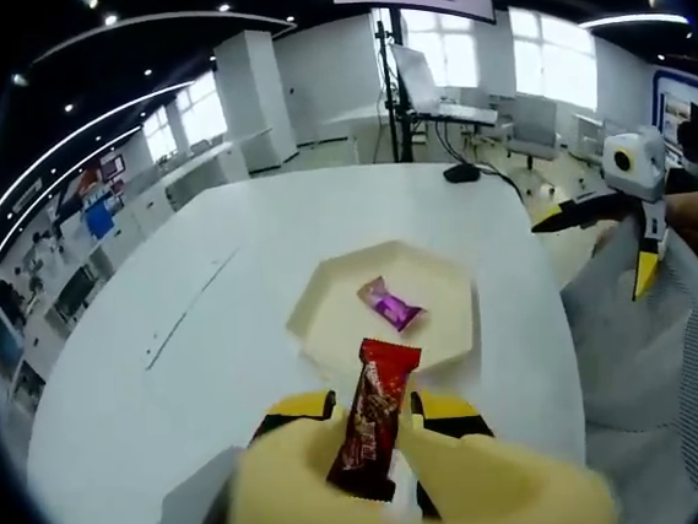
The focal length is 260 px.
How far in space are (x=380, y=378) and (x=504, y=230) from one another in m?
0.371

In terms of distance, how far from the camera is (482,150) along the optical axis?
9.469 feet

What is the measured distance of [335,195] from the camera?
0.604 m

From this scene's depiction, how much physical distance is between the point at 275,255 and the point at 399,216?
23.6 centimetres

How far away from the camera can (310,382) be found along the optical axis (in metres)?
0.248

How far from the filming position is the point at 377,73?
3401 mm

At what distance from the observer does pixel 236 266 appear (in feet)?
1.482

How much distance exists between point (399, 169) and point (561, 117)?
4439 millimetres

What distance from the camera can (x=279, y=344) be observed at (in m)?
0.296

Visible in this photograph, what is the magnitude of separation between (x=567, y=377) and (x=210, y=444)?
38.8 centimetres

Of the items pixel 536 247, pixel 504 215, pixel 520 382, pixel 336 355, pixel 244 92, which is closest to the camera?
pixel 520 382

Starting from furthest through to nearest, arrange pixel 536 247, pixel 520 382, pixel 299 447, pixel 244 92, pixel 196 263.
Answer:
pixel 244 92 → pixel 196 263 → pixel 536 247 → pixel 520 382 → pixel 299 447

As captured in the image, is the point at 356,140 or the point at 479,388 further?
the point at 356,140

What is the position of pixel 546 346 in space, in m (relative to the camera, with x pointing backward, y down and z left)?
(-0.210, 0.090, -0.213)

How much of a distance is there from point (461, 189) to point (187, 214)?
0.911 m

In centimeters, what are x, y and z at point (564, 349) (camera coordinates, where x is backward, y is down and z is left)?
(-19.9, 9.3, -23.6)

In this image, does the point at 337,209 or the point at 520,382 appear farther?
the point at 337,209

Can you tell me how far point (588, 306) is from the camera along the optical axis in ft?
0.712

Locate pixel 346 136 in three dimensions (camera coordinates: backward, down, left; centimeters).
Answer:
(-429.2, -225.7, 8.1)

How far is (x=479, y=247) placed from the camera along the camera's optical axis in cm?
36.1

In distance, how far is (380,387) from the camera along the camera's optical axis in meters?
0.125

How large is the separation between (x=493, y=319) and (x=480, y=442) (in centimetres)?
24.5

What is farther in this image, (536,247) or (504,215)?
(504,215)
